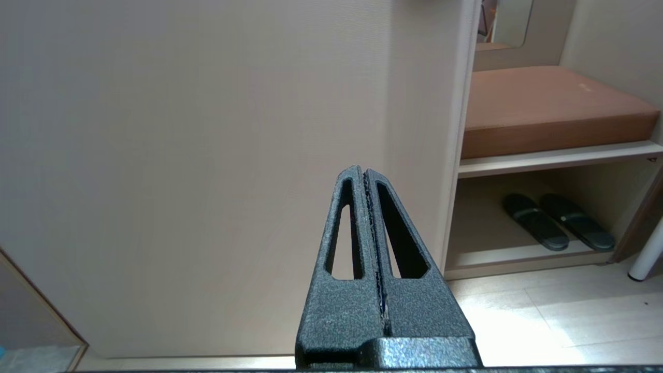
For the log: distance between the spot at pixel <561, 137> and the spot at pixel <543, 138> in m? Answer in JSON. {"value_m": 0.048}
What's the straight distance from the spot at pixel <478, 182> over to the spot at pixel <28, 298> in m? Answer in JSON. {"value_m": 1.409}
Where along the depth axis is the spot at pixel <187, 70>, counting from the camera in m? Answer in JSON. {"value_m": 0.480}
Distance of the spot at pixel <187, 70> relative to the spot at pixel <373, 97> in m? Answer in JSON. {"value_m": 0.274}
What distance separates the spot at pixel <543, 138> from the camera in m? Answer in JSON. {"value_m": 0.834}
